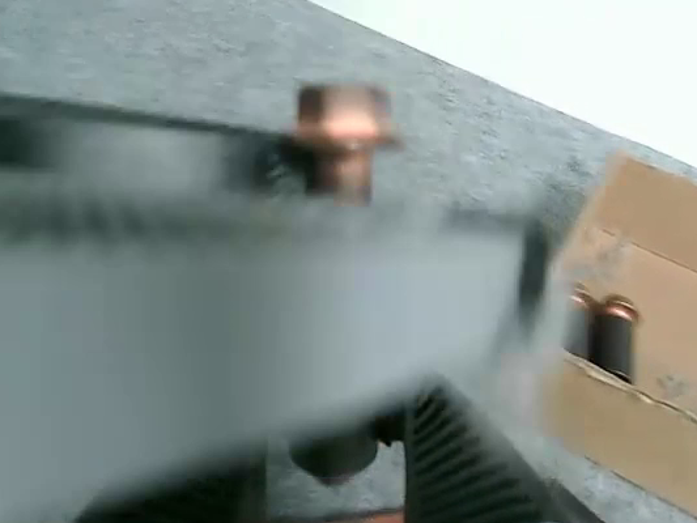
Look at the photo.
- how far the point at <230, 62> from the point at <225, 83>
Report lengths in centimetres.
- 3.2 cm
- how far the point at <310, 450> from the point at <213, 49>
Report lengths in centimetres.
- 38.5 cm
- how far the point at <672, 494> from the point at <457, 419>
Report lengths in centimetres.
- 15.6 cm
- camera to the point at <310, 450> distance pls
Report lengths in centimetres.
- 11.0 cm
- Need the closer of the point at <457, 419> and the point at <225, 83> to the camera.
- The point at <457, 419>
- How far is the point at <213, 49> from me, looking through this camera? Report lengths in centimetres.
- 43.2 cm
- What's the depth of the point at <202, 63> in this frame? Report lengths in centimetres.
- 41.3 cm
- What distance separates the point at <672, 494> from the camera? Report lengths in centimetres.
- 20.8 cm
